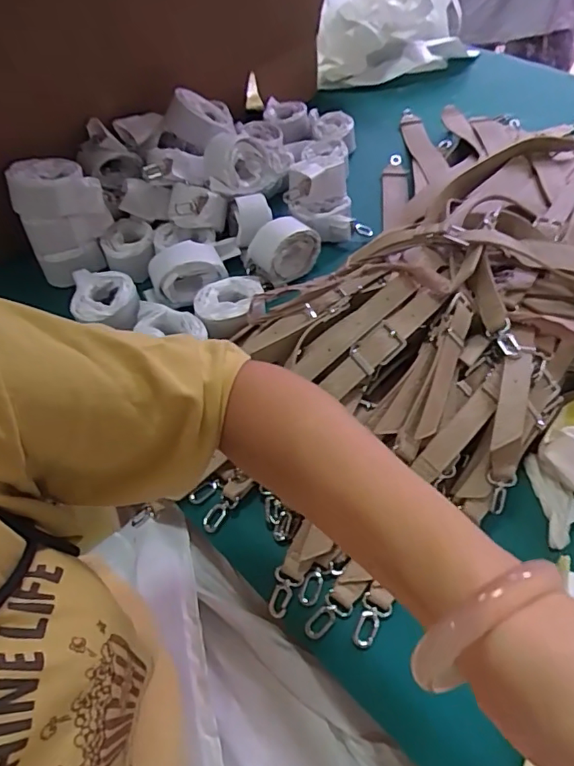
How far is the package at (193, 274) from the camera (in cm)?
69.4
